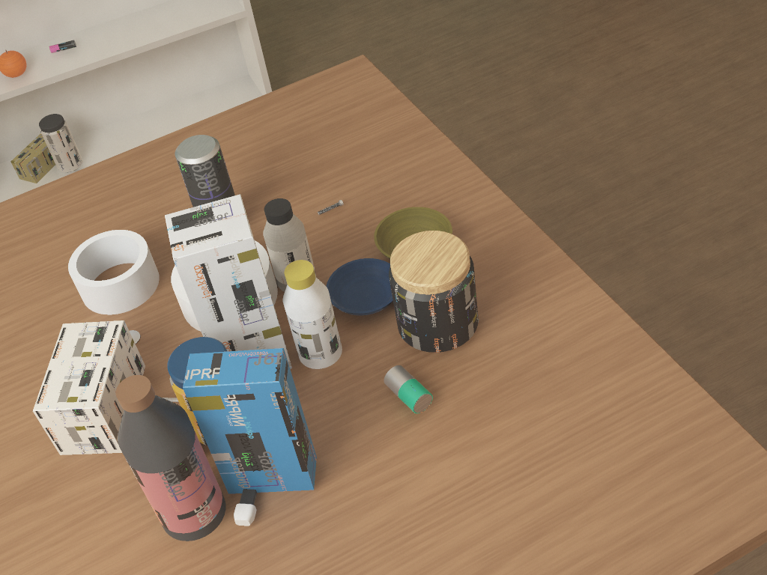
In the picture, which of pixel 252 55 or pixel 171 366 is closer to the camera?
pixel 171 366

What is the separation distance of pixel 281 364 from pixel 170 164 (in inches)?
23.15

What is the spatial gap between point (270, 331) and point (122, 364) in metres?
0.161

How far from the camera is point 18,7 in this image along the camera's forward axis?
8.389 feet

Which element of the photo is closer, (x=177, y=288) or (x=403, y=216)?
(x=177, y=288)

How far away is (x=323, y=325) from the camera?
1051 millimetres

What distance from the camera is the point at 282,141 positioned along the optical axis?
138.3 centimetres

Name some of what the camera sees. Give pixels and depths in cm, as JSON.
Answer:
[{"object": "plug", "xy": [246, 508], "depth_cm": 96.9}]

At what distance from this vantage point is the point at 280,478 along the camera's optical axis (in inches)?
38.39

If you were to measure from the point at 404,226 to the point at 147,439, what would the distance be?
469 mm

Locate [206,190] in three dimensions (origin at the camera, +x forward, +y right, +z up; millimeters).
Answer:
(1189, -209, 114)

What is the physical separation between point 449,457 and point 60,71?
190.9 centimetres

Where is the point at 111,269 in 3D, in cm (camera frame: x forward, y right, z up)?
(124.8, -33.5, 2.3)

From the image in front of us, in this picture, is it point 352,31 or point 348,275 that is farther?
point 352,31

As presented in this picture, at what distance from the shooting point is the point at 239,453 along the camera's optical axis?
3.105 feet

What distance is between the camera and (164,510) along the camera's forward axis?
930 millimetres

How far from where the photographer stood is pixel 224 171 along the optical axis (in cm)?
119.3

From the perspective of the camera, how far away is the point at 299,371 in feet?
3.597
